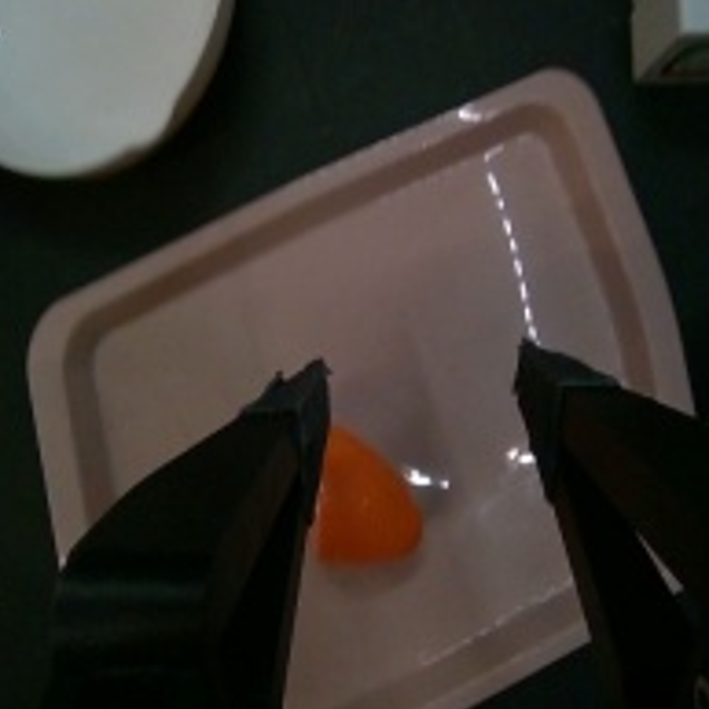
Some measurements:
**Question:** Say the depth of pixel (354, 483). (in cm) Digits only.
**Answer:** 19.6

**Question:** Locate a pink tray and estimate the distance from the camera (cm). Don't guess: give "N/A" if it isn't shown.
**Answer:** (622, 303), 20.1 centimetres

**Question:** What's the camera depth reading for pixel (677, 5)? (in cm) Digits only.
**Answer:** 17.8

